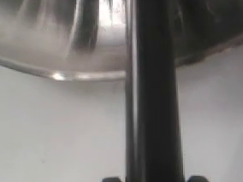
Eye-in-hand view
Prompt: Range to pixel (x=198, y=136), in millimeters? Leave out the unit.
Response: 169

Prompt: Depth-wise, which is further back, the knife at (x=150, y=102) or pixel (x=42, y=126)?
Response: pixel (x=42, y=126)

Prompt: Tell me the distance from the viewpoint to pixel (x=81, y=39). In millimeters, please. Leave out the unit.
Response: 183

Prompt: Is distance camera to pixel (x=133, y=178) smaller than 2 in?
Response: Nope

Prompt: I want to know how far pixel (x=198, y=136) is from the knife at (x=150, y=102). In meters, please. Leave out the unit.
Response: 0.057

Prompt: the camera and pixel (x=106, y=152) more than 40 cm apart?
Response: Nope

